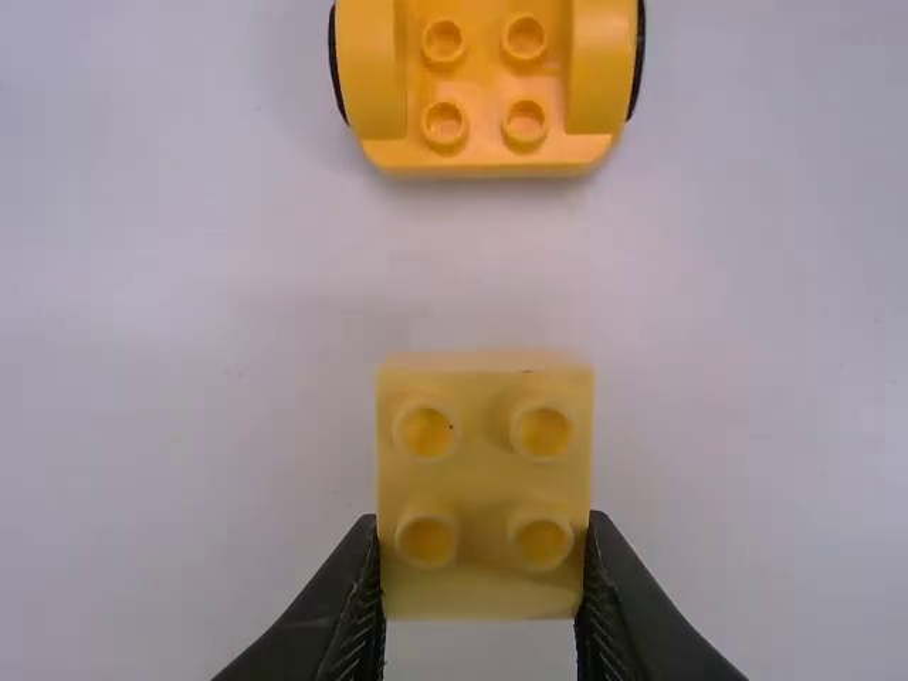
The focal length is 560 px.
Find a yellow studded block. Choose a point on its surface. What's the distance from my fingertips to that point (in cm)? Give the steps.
Where the fingertips would meet: at (469, 546), depth ~ 9.5 cm
Yellow studded block: at (484, 432), depth ~ 7.8 cm
Ahead = object depth - fingertip depth = 7.8 - 9.5 = -1.7 cm
Right of the fingertips ~ 0.2 cm
Down from the fingertips ~ -2.2 cm
Total distance = sqrt(ahead**2 + right**2 + down**2) = sqrt((-1.7)**2 + 0.2**2 + (-2.2)**2) = 2.8 cm
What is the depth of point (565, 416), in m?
0.076
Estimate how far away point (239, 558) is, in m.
0.139
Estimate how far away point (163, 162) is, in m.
0.137
